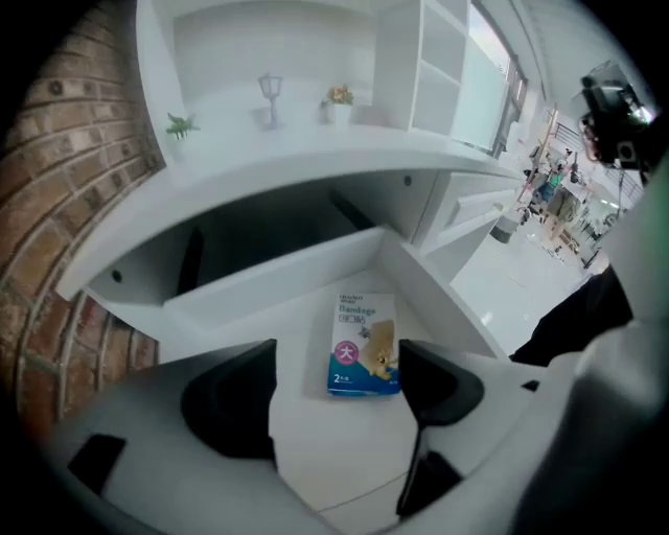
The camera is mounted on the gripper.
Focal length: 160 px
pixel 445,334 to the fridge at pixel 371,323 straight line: Not in this picture.
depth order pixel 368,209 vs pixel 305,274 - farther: Pixel 368,209.
